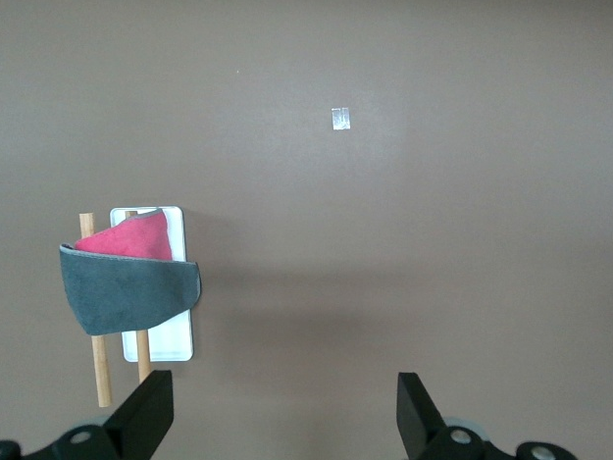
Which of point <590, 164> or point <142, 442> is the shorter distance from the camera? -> point <142, 442>
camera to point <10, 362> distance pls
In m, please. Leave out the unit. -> 0.598
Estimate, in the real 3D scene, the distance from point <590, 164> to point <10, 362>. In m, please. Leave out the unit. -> 0.935
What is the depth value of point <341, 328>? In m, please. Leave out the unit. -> 0.581
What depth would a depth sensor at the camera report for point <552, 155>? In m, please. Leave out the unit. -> 0.546
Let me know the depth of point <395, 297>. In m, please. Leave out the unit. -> 0.573
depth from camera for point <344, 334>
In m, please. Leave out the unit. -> 0.582
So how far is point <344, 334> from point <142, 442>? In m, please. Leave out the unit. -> 0.481
